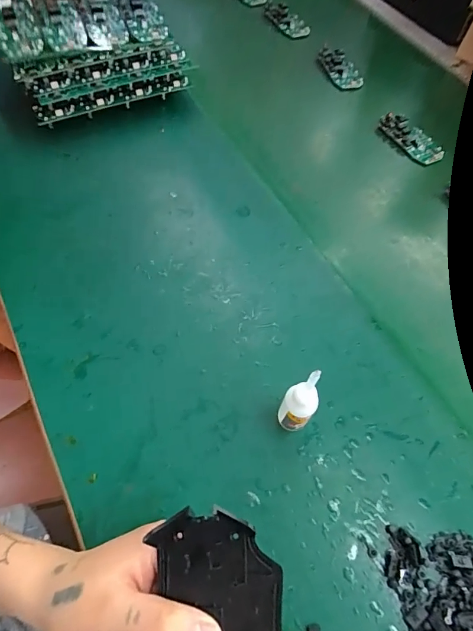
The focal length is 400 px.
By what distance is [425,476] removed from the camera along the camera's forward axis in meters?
0.315

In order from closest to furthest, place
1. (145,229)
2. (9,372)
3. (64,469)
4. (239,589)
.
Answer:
(239,589)
(64,469)
(145,229)
(9,372)

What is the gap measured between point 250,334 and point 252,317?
1.7 centimetres

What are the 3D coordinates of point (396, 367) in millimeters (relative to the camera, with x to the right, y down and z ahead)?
(145, 47, 365)

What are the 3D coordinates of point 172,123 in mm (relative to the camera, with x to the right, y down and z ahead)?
(-80, -241, 507)

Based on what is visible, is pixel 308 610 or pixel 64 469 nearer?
pixel 308 610

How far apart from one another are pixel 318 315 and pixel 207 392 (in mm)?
128

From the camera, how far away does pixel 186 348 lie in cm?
36.1

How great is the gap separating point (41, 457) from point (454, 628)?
1.042 meters

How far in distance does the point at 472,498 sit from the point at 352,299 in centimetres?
19.1

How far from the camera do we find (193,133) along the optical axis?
1.658 feet

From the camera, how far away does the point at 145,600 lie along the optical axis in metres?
0.201

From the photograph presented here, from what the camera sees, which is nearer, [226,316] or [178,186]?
[226,316]

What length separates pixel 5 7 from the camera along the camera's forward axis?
451mm

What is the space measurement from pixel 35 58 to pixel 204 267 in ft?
1.003

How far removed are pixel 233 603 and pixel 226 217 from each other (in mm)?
344

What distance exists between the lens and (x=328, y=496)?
1.001 feet

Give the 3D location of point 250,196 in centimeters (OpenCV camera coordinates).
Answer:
(1.6, -13.5, 46.0)

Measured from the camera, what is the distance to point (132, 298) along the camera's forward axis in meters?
0.385

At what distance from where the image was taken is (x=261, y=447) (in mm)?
321

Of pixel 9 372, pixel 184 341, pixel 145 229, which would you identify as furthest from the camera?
pixel 9 372

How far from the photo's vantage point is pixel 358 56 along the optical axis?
2.415 ft

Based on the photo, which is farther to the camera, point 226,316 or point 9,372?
point 9,372
